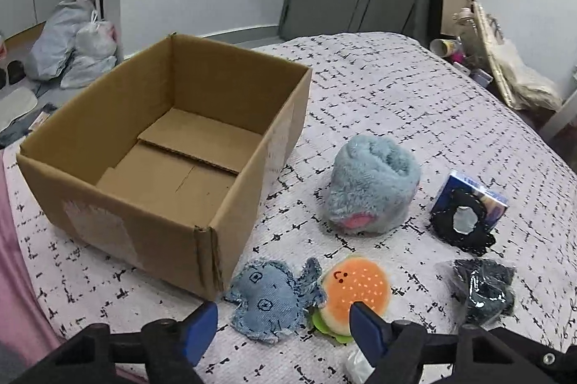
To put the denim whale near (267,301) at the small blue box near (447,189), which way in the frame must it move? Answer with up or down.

up

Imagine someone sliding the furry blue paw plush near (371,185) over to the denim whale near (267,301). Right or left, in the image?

left

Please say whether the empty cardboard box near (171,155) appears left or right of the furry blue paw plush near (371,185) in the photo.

left

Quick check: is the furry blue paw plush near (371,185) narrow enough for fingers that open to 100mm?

yes

